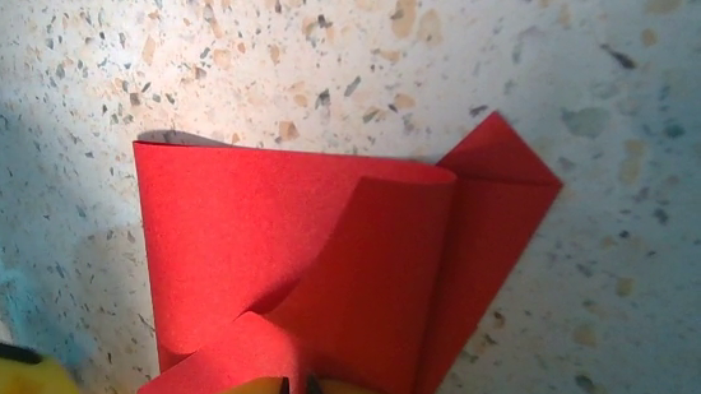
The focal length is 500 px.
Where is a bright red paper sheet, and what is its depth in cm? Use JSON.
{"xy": [353, 269], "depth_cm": 7.6}
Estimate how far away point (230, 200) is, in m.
0.090
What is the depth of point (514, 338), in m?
0.067
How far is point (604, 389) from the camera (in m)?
0.062
